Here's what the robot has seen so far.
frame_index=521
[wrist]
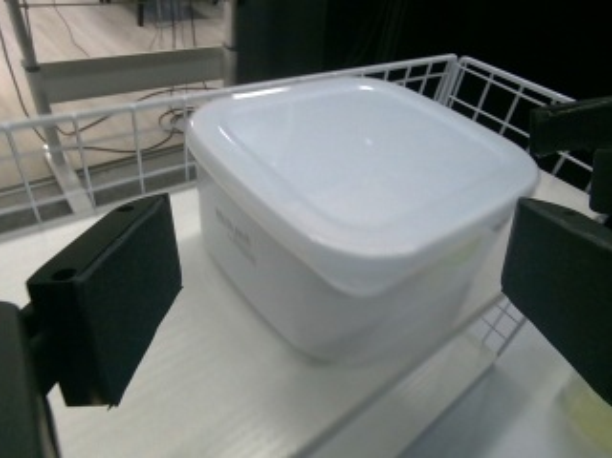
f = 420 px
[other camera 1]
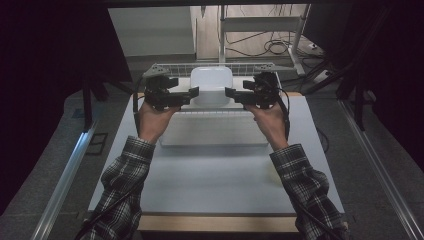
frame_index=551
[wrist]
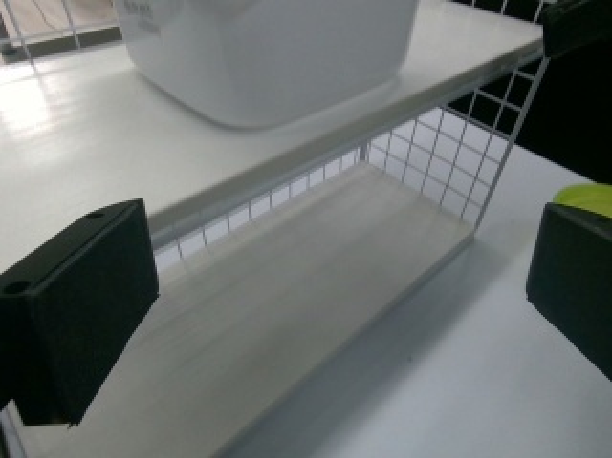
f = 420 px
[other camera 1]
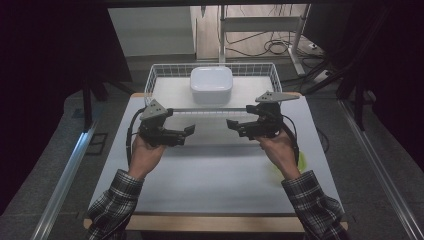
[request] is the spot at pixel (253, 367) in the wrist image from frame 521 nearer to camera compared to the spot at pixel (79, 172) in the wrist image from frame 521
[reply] Yes
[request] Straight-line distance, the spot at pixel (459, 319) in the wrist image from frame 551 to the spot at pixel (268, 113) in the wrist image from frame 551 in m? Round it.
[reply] 0.3
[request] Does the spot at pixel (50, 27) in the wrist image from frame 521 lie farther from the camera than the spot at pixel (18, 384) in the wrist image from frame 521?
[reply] Yes
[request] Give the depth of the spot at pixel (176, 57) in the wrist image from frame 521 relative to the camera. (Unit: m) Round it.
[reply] 1.6
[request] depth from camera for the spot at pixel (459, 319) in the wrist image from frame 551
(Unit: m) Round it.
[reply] 0.3
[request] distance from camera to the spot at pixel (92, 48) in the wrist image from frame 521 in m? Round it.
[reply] 2.3
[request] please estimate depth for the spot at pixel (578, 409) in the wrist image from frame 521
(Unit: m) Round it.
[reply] 0.4
